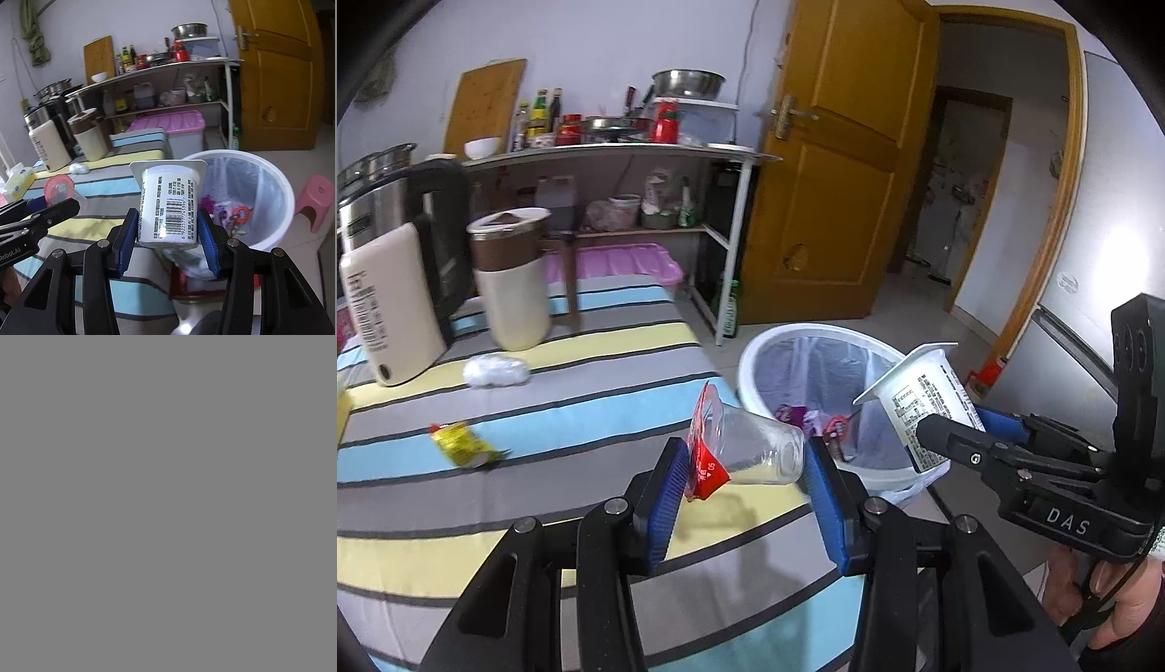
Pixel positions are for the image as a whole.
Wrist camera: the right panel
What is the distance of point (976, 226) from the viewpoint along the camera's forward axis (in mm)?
1822

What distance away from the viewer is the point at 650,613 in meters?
0.128

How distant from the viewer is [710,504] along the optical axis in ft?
0.644

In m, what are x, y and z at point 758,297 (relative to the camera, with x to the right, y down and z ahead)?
(0.043, -0.268, 1.341)

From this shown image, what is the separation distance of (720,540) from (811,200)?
126.8cm

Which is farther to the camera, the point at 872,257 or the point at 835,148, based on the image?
the point at 872,257

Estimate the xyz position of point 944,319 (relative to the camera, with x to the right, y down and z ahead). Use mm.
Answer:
(1520, -321, 2099)

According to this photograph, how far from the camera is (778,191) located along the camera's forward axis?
3.529 feet

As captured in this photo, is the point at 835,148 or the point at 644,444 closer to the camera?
the point at 644,444

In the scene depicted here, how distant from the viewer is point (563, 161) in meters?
0.885

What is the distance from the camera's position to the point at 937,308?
227.8 cm

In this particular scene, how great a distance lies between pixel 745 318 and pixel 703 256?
13.19 inches

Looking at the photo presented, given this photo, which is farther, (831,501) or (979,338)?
(979,338)

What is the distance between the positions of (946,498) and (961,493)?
0.081 m

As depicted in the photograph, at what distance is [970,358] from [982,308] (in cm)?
64.7

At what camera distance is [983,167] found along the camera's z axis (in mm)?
2143

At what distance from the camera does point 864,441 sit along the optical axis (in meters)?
0.419
